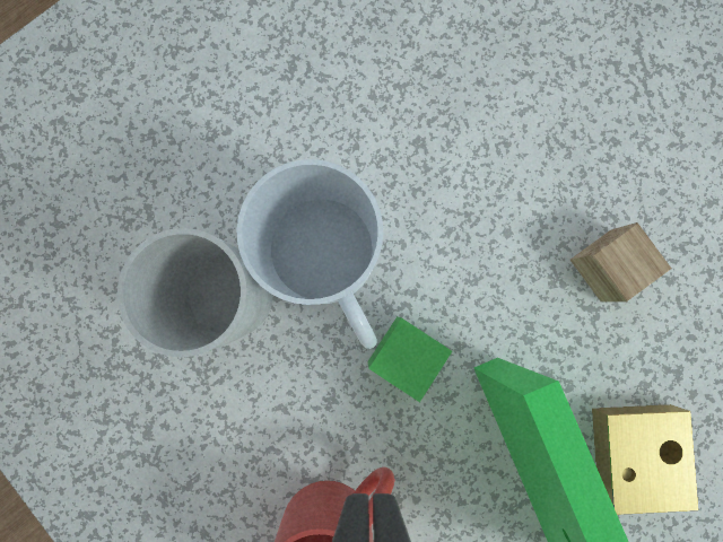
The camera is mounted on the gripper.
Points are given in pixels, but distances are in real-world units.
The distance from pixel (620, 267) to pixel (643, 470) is 14.3 cm.
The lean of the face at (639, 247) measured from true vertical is 90°.
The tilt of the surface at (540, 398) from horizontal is 0°.
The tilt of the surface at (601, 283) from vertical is 0°.
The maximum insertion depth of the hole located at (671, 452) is 1.7 cm.
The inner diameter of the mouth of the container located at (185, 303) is 6.3 cm.
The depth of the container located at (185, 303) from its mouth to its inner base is 10.4 cm.
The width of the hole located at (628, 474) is 1.0 cm.
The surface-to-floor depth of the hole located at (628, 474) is 0.5 cm.
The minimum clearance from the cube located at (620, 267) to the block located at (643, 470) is 7.9 cm.
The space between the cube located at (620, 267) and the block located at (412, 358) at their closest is 11.7 cm.
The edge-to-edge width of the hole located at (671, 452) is 1.7 cm.
